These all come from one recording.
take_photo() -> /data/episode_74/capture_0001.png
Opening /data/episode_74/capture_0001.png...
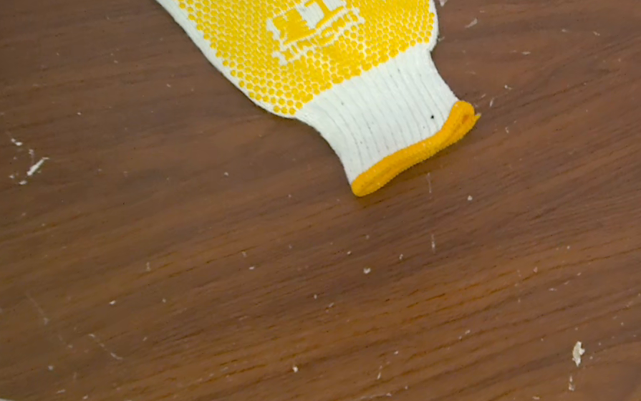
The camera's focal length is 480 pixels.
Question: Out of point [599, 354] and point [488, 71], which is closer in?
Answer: point [599, 354]

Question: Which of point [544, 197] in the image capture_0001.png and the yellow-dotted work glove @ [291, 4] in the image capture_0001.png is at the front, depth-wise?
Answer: point [544, 197] in the image capture_0001.png

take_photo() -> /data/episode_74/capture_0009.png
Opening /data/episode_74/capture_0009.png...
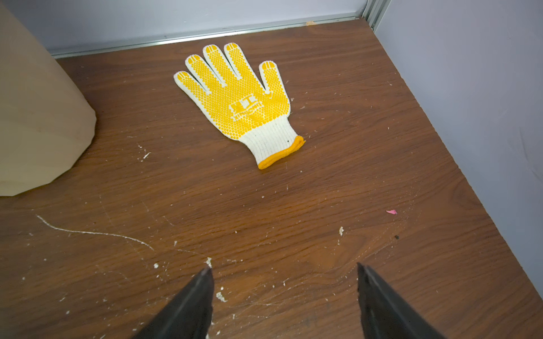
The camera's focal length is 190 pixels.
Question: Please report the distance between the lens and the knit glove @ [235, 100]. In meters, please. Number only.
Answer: 0.294

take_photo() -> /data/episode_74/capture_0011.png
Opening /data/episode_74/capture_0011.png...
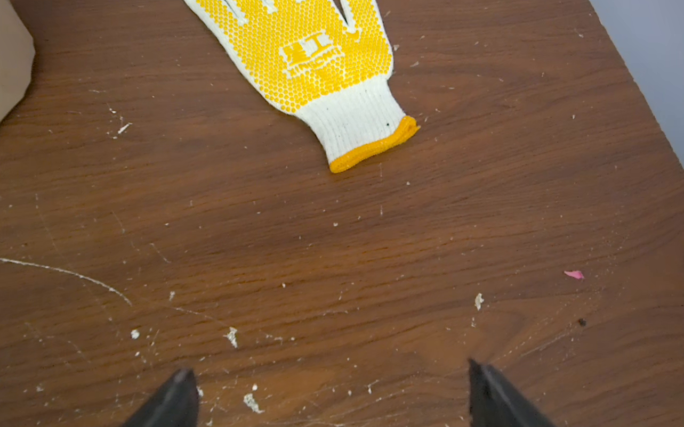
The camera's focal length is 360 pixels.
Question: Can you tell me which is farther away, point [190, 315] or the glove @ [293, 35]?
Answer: glove @ [293, 35]

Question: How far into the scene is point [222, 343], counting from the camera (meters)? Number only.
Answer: 0.222

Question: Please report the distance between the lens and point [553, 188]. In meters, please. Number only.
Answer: 0.294

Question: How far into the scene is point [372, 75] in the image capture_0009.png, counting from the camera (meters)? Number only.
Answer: 0.352

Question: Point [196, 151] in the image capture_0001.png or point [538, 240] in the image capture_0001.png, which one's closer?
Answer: point [538, 240] in the image capture_0001.png

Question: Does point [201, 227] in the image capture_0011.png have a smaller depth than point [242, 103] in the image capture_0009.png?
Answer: Yes.

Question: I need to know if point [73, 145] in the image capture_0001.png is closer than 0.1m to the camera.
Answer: No.

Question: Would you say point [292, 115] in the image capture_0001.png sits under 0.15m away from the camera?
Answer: No.

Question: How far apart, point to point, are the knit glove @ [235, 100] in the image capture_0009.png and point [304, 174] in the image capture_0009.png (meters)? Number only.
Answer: 0.151

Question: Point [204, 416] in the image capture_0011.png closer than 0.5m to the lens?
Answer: Yes.

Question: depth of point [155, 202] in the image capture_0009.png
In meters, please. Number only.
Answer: 0.236

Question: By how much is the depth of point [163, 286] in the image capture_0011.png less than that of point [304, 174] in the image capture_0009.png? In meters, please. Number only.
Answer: 0.045

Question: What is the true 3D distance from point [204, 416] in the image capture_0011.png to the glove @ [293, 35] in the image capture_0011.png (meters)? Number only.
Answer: 0.259

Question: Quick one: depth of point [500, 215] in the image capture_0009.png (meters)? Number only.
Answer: 0.296

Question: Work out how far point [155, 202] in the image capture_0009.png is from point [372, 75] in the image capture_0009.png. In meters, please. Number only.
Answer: 0.401

